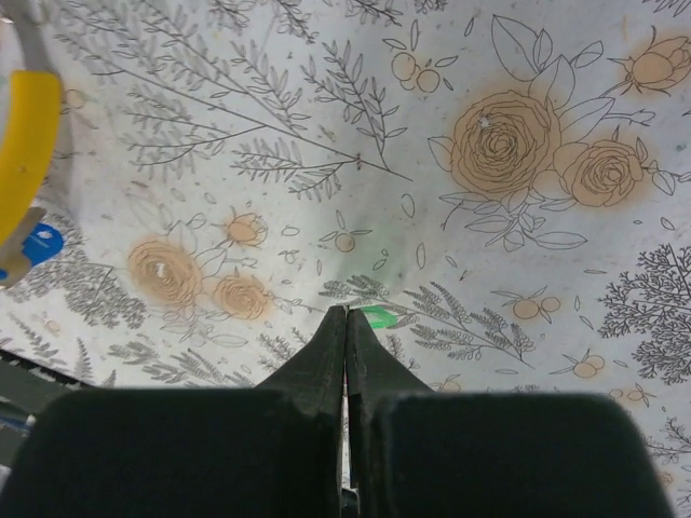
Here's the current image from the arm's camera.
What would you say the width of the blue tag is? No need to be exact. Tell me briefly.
Roughly 17 millimeters.
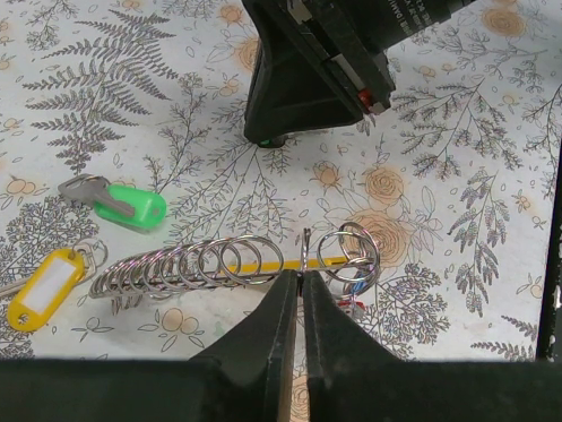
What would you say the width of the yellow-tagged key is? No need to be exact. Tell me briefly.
Roughly 21 millimeters.
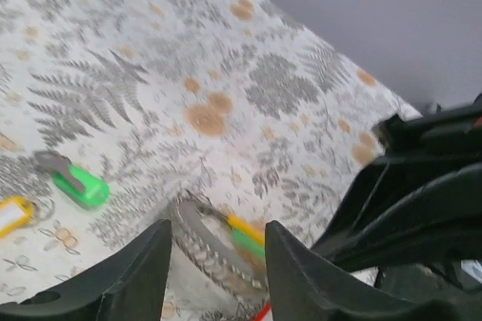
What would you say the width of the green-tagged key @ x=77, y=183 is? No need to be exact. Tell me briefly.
Roughly 22 millimeters.
